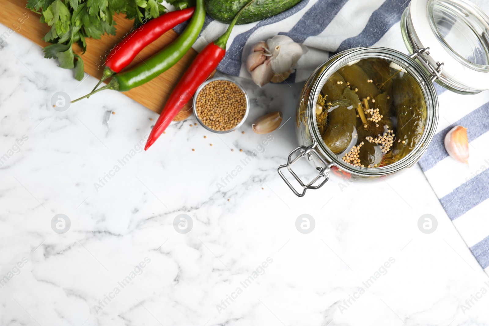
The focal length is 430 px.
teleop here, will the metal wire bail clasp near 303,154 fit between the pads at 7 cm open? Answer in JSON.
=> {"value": true}
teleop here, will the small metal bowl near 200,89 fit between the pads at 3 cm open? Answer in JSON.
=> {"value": false}
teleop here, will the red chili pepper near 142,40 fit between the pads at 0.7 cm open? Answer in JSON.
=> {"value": false}
